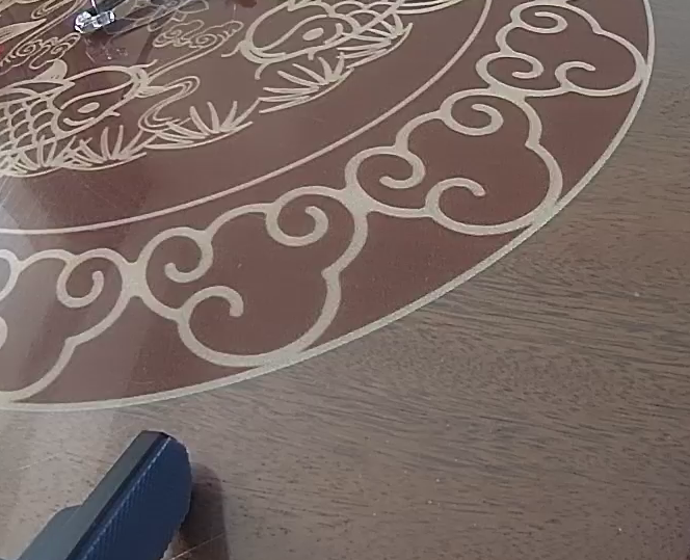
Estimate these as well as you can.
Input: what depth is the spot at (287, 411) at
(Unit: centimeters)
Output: Somewhere near 12.6 centimeters.
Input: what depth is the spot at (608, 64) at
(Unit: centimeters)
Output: Somewhere near 17.3 centimeters.
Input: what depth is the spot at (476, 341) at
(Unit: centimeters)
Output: Somewhere near 12.9 centimeters.
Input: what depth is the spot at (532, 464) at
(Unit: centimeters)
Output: Somewhere near 11.3 centimeters.
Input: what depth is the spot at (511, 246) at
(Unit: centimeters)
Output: Somewhere near 14.1 centimeters.
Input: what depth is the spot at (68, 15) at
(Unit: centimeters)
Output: Somewhere near 23.4 centimeters.
